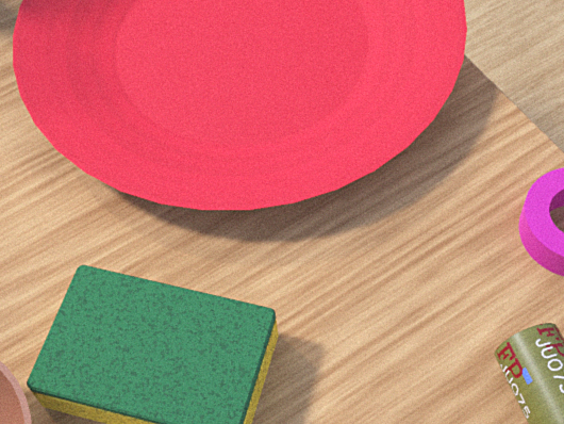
(1) What's the 3D distance the plate at <237, 64> to pixel <181, 17> in cm?
Solution: Roughly 5.4cm.
(2) Measure the straight-line distance from the sponge at <156, 359> to pixel <161, 55>. Use cm.
Solution: Roughly 21.0cm.
(3) Estimate the camera's range to the sponge at <156, 359>. Use cm.
Solution: Roughly 44.5cm.
(4) Range to the plate at <237, 64> in cm?
Solution: Roughly 56.9cm.
(5) How far away does pixel <180, 202> sit from the point where this was shot in cm?
Solution: Roughly 49.4cm.
(6) Going by depth from the camera, is pixel <112, 384> the nearer one relative to pixel <181, 17>?
Solution: Yes.
(7) For pixel <89, 395> and pixel <161, 62>, which is farther from the camera?
Solution: Pixel <161, 62>.
